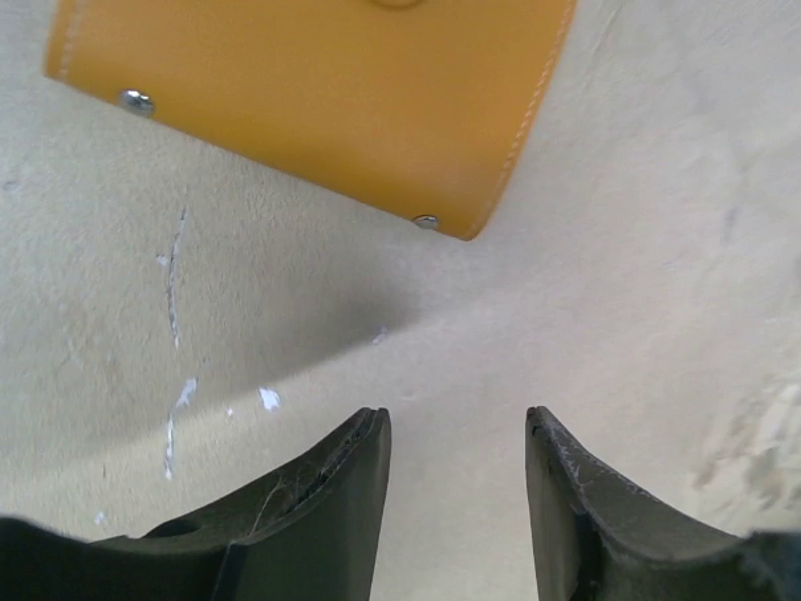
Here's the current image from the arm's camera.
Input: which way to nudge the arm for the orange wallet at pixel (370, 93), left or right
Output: left
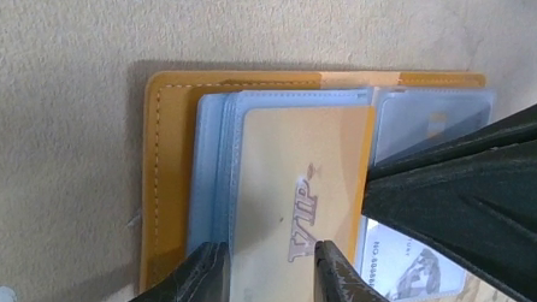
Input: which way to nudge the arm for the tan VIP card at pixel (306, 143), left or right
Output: right
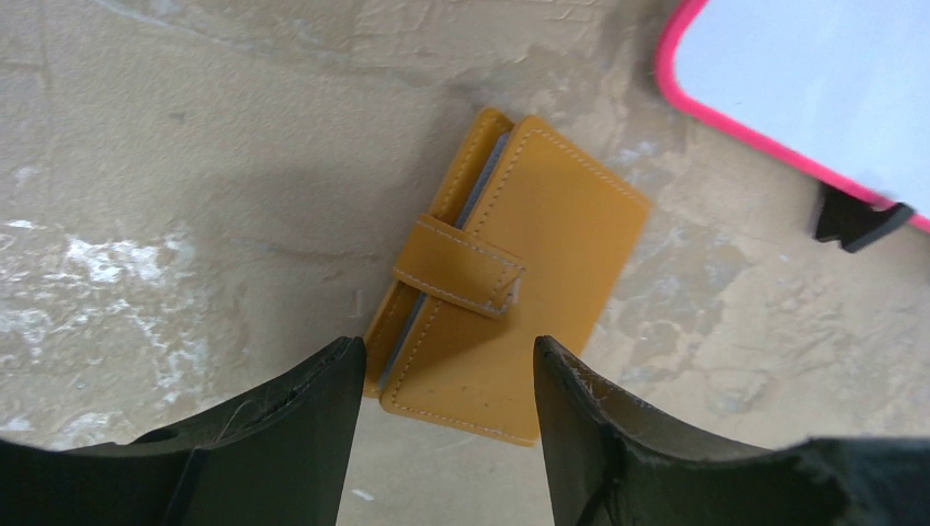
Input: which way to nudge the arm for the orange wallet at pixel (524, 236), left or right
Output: right
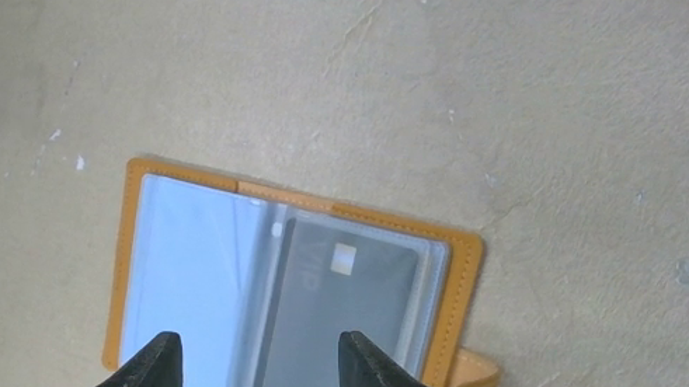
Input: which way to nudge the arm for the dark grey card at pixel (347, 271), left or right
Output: right
